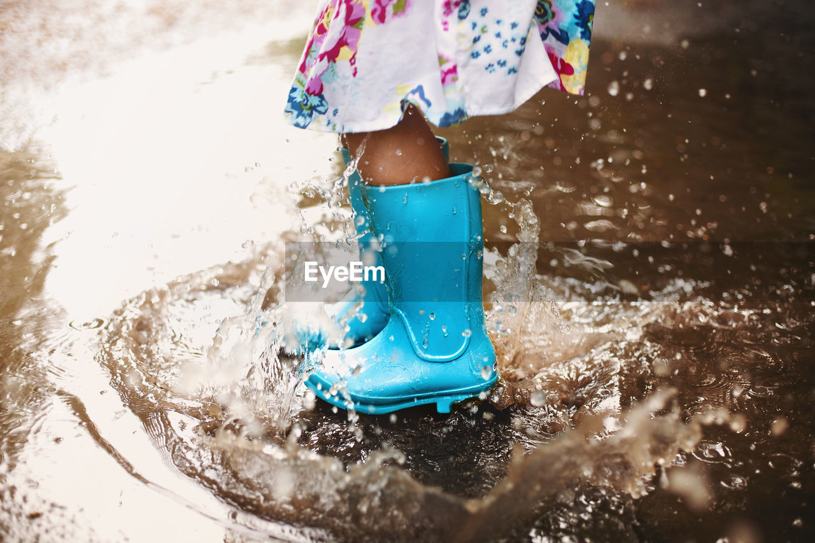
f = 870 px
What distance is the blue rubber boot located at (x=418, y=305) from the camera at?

~80.1cm.

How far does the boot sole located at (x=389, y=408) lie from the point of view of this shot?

~81.1cm.

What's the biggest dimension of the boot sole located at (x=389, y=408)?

~16.9cm.

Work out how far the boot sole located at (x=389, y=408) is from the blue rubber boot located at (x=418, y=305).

~10.0cm.

